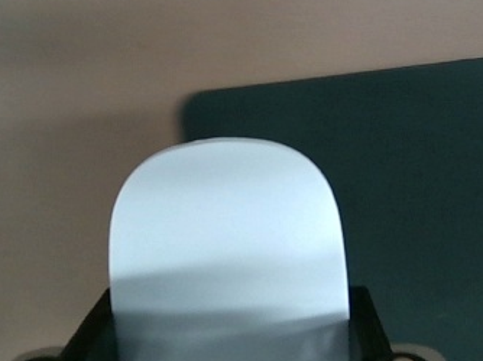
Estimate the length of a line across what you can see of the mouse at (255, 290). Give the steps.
True size ≈ 6.1 cm
Endpoints: (111, 308), (348, 279)
Size in pixels = sqrt((348 - 111)^2 + (308 - 279)^2) = 239 px
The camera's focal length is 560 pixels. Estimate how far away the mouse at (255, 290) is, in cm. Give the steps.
Depth = focal length * true size / size in pixels = 560 * 6.1 / 239 = 14.3 cm
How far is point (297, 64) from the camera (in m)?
0.222
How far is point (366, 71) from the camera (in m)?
0.225
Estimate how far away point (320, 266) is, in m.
0.145
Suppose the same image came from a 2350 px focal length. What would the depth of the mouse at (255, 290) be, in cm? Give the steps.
Depth = focal length * true size / size in pixels = 2350 * 6.1 / 239 = 60.0 cm
